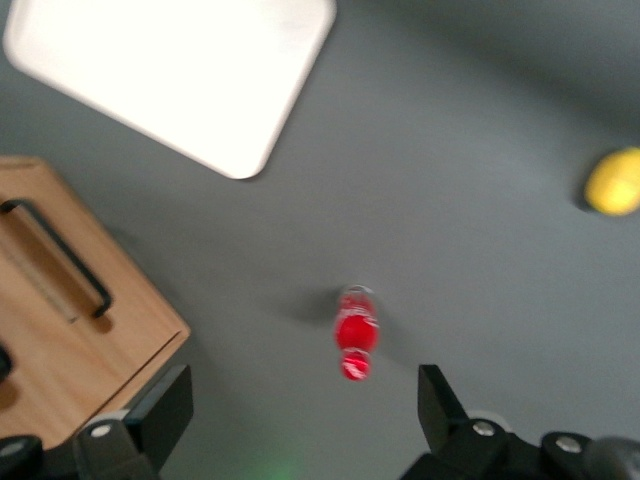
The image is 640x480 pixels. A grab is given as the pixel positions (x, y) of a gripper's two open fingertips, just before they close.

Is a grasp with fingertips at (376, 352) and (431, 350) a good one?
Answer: No

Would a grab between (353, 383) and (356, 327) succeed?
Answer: Yes

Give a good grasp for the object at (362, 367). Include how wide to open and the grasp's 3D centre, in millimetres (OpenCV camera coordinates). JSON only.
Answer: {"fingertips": [[333, 355], [376, 356]], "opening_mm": 48, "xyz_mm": [33, 127, 424]}

